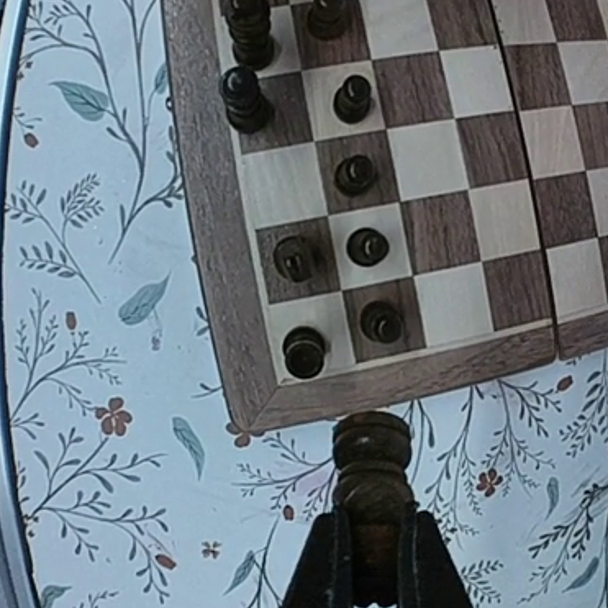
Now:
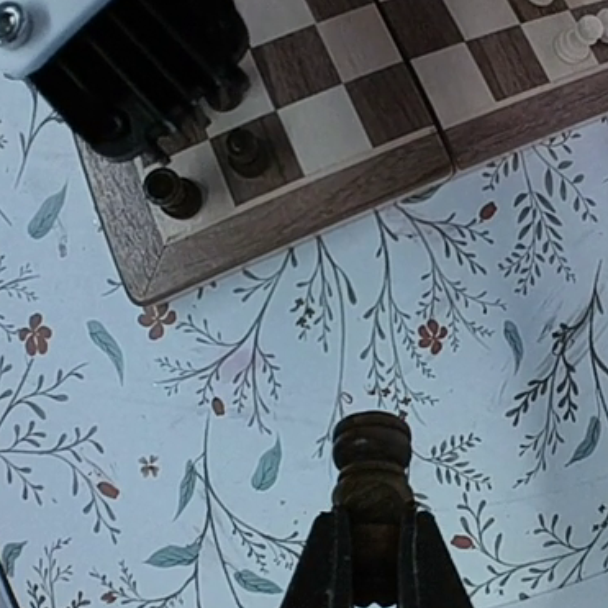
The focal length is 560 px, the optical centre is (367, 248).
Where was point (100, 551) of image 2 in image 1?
[145, 607]
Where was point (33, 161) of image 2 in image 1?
[132, 241]
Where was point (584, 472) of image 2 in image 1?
[574, 598]
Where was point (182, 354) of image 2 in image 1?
[264, 465]
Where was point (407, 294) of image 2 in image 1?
[478, 445]
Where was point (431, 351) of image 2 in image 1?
[485, 494]
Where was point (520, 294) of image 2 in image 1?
[569, 456]
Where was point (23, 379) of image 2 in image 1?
[94, 453]
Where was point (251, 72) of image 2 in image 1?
[396, 231]
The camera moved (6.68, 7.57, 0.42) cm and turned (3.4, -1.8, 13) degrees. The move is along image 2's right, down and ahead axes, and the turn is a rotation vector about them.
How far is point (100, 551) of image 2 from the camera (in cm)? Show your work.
Same point in image 1: (145, 607)
Lens distortion: too large to triangulate
Estimated depth ≈ 22.2 cm
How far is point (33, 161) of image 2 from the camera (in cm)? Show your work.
Same point in image 1: (132, 241)
Lens distortion: too large to triangulate
Estimated depth ≈ 23.5 cm
